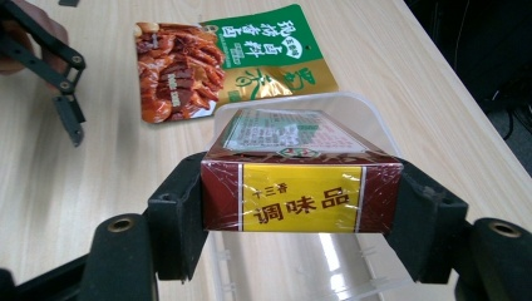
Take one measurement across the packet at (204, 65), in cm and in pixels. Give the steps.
Physical span ~ 22.9 cm
Edges: (139, 73), (320, 53)
Apparent span = sqrt((320 - 139)**2 + (73 - 53)**2) = 182 px
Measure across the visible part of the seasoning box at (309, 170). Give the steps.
Physical span ~ 5.8 cm
Edges: (201, 169), (400, 172)
Apparent span = sqrt((400 - 201)**2 + (172 - 169)**2) = 199 px
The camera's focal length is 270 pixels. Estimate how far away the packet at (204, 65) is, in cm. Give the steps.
Depth = focal length * physical span / apparent span = 270 * 22.9 / 182 = 34.0 cm
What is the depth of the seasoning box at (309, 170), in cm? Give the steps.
Depth = focal length * physical span / apparent span = 270 * 5.8 / 199 = 7.9 cm
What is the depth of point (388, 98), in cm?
35.4
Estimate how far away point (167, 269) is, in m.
0.071
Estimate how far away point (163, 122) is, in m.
0.295
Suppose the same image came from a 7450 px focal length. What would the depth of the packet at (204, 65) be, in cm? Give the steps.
Depth = focal length * physical span / apparent span = 7450 * 22.9 / 182 = 937.4 cm
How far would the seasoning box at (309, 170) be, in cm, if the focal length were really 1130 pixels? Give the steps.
Depth = focal length * physical span / apparent span = 1130 * 5.8 / 199 = 32.9 cm
